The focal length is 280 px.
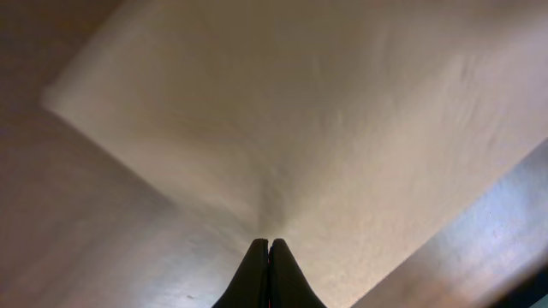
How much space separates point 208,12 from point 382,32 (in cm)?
11.1

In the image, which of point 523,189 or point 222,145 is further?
point 523,189

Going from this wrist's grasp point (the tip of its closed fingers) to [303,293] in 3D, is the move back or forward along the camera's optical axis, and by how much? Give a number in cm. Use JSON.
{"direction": "back", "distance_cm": 3.6}

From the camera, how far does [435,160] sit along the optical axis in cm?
22.5

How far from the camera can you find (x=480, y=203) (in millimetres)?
250

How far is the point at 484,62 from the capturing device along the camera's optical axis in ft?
0.673

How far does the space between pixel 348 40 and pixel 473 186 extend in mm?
176

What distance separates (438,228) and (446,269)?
0.053 meters

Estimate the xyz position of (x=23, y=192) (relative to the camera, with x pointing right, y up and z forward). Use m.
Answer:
(-0.164, -0.025, 0.179)

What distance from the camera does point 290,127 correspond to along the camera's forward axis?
18.6 centimetres

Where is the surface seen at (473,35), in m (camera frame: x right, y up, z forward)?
(0.141, 0.085, 0.196)

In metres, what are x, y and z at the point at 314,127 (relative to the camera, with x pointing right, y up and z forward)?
(0.027, 0.018, 0.190)

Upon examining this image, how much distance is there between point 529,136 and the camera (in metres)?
0.234

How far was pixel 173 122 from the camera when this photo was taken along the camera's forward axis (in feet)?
0.563

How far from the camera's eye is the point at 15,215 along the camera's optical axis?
0.600ft

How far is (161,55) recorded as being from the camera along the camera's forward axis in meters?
0.156

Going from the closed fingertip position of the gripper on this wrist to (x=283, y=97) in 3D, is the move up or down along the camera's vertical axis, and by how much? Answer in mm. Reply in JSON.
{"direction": "up", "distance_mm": 70}

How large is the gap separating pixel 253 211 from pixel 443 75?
172mm

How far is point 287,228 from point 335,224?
40 mm

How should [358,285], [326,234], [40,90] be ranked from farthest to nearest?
[358,285]
[326,234]
[40,90]

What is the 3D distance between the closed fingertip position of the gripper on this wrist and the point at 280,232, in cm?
12.2

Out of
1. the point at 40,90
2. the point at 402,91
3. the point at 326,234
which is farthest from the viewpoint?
the point at 326,234

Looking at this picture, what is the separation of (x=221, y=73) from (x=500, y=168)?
249 mm

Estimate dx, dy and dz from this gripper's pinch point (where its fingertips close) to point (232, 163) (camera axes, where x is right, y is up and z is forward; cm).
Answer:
(-2.8, 2.8, 9.2)

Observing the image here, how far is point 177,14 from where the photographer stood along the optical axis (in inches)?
5.96

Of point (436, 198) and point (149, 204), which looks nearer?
point (149, 204)
